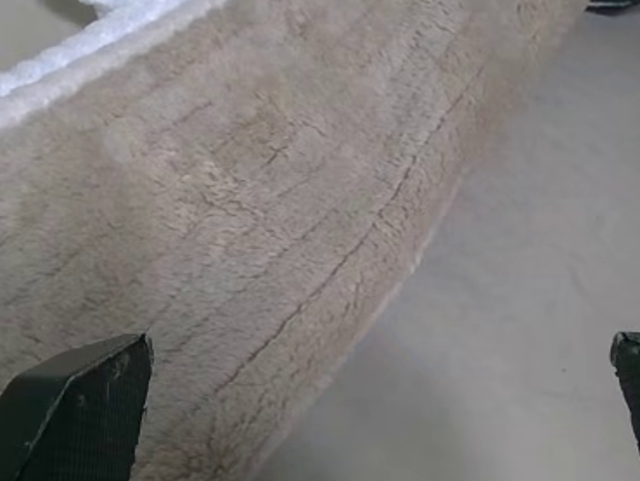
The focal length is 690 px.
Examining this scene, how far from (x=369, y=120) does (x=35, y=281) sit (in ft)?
0.35

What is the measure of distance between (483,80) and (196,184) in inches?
4.86

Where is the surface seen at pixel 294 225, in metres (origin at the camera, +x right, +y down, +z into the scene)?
(-0.006, -0.003, 0.166)

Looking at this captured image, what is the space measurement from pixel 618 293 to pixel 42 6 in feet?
0.65

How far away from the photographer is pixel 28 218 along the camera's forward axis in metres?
0.14

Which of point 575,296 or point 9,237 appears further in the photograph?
point 575,296

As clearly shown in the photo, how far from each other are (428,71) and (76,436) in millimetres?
179

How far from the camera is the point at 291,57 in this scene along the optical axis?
0.20 meters

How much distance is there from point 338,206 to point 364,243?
11mm

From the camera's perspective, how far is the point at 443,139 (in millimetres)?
215

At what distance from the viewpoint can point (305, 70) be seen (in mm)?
199

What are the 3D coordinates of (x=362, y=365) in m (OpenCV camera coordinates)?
(0.010, 0.030, 0.159)

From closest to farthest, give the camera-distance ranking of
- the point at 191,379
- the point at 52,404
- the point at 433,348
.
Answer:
the point at 52,404, the point at 191,379, the point at 433,348

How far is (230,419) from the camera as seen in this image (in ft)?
0.43

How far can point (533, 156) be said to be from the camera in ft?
0.78

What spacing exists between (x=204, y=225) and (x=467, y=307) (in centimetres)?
7.6

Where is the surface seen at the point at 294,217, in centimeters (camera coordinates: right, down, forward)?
(-0.6, -0.5, 16.7)

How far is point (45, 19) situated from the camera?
0.21 meters

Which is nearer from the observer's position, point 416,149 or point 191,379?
point 191,379

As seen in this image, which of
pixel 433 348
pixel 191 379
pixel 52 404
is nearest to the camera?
pixel 52 404

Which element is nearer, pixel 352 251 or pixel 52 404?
pixel 52 404

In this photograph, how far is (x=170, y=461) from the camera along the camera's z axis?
0.397 feet

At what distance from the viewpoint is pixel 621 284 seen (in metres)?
0.21
